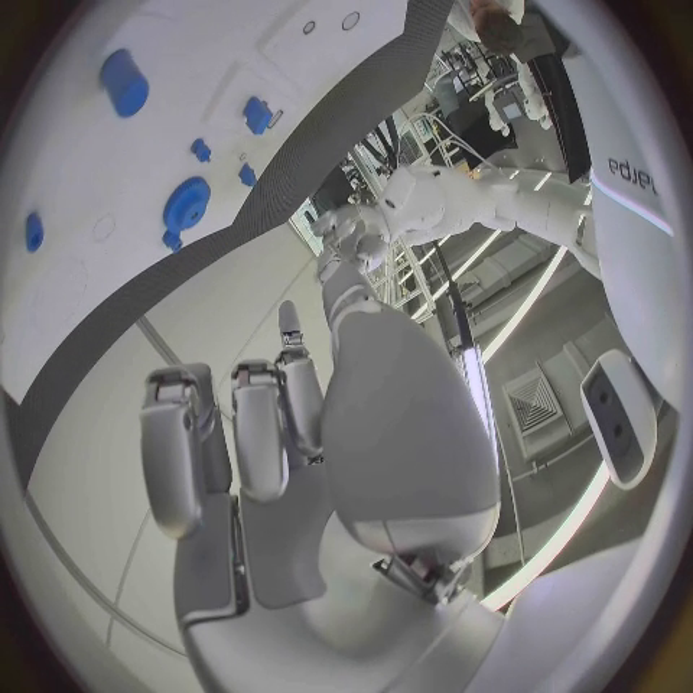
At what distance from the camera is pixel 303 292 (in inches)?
50.63

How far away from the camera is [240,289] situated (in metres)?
0.99

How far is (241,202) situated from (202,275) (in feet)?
2.64

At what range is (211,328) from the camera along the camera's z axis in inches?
34.92

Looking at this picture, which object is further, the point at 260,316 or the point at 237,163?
the point at 260,316

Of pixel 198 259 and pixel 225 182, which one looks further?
pixel 198 259

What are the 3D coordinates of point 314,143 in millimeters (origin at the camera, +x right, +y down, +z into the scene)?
(-51, -321, 306)

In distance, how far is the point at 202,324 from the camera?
2.806ft

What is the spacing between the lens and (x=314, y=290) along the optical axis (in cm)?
130.9

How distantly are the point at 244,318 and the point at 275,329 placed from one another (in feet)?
0.64

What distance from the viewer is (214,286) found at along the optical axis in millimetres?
897

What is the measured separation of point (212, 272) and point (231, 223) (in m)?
0.78

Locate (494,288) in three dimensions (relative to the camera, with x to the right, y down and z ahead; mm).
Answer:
(2714, -816, 2735)

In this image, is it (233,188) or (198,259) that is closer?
(233,188)

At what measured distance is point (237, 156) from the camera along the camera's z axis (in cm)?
17.2

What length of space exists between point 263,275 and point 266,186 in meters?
0.84

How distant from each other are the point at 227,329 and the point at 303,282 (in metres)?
0.57

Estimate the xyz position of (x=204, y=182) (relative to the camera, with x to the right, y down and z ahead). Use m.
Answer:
(-0.145, -0.140, 0.151)

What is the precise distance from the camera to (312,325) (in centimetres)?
128.5

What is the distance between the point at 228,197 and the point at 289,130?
11.5 centimetres

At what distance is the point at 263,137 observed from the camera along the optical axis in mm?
176

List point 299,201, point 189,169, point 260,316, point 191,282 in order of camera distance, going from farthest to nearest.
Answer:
point 260,316 > point 191,282 > point 299,201 > point 189,169

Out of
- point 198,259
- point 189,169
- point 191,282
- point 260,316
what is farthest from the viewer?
point 260,316
